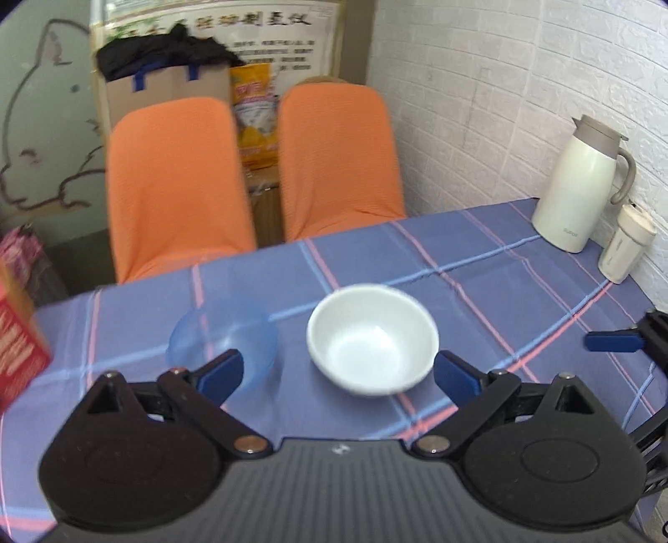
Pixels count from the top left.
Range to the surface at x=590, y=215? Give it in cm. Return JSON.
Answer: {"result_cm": 43.2}
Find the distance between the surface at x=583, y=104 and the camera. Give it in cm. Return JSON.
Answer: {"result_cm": 43.2}
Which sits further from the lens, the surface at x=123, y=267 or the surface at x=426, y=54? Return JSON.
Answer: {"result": "surface at x=426, y=54"}
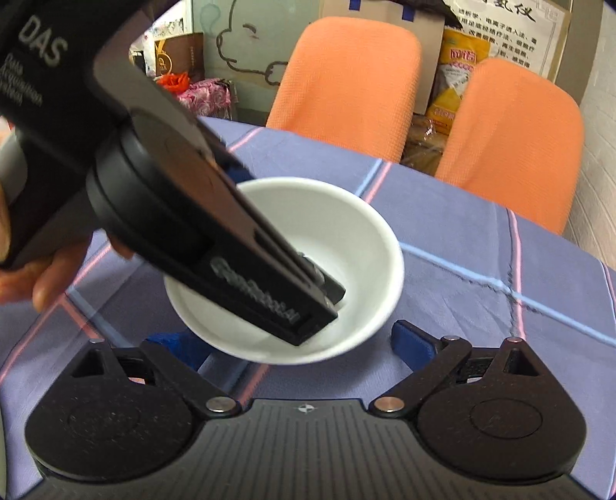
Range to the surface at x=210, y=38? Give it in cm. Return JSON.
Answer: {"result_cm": 118.8}
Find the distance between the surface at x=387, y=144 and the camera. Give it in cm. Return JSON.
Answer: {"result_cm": 62.4}
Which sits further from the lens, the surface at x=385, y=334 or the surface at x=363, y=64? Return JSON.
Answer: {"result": "surface at x=363, y=64"}
